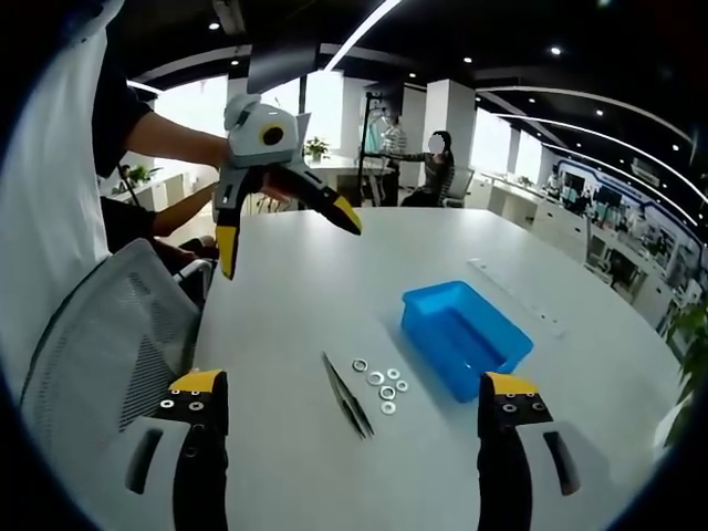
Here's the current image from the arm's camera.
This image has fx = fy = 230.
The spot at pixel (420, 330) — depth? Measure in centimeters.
28.5 centimetres

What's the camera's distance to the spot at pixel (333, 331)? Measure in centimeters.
31.7 centimetres

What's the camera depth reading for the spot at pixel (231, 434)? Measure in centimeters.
16.8 centimetres

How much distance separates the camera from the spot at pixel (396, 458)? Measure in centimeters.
16.7 centimetres

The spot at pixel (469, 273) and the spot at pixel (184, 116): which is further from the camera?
the spot at pixel (184, 116)

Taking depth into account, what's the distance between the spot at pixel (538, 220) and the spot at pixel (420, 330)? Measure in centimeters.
260.0 centimetres

